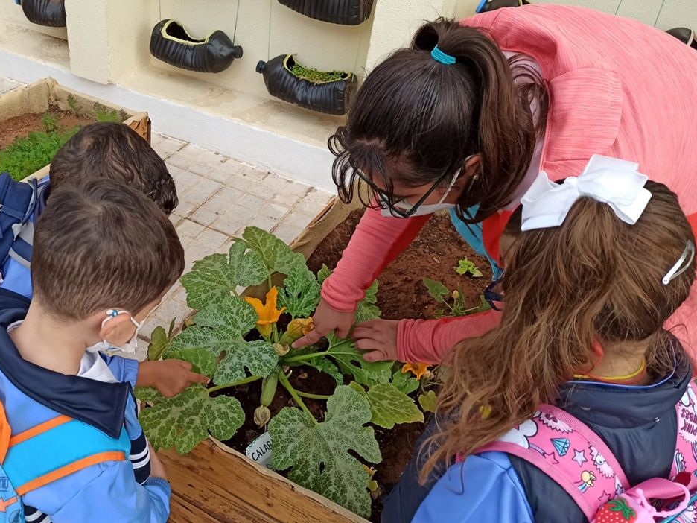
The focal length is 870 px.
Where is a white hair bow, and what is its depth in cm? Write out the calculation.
Pixel: (591, 185)
Opposite edges: (522, 206), (647, 180)
Apparent size = √((647 - 522)² + (206 - 180)²) = 128 px
True size ≈ 12.8 cm
Distance from the camera = focal length · true size / apparent size = 870 · 12.8 / 128 = 87.0 cm
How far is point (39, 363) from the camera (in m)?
1.026
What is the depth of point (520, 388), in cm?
91.8
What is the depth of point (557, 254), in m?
0.872
